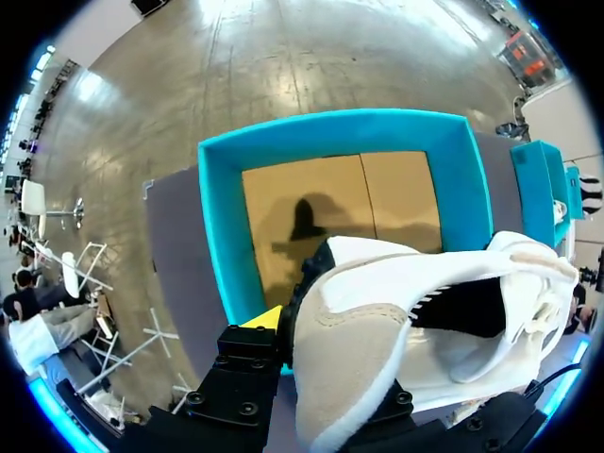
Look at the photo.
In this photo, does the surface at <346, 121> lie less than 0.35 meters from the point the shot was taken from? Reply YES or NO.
YES
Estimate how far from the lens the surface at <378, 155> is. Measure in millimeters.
322 millimeters
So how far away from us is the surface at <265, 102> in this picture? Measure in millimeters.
1108 millimeters
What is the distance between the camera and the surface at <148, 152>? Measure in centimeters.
114.6 centimeters
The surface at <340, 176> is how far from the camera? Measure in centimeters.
32.6 centimeters
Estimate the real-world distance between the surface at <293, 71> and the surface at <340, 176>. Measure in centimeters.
130.6 centimeters
